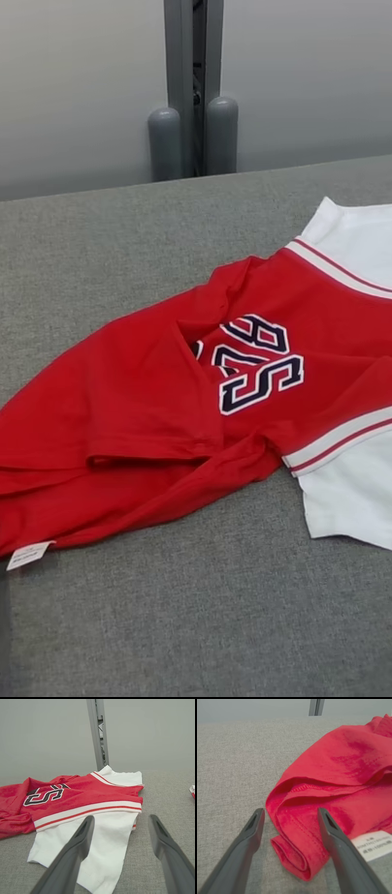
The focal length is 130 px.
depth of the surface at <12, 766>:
80.6 cm
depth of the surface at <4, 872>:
17.8 cm
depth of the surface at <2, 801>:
24.6 cm
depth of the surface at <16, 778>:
46.3 cm
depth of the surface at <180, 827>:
18.9 cm
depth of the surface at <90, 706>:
60.7 cm
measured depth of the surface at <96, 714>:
62.7 cm
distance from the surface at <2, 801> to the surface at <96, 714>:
55.4 cm
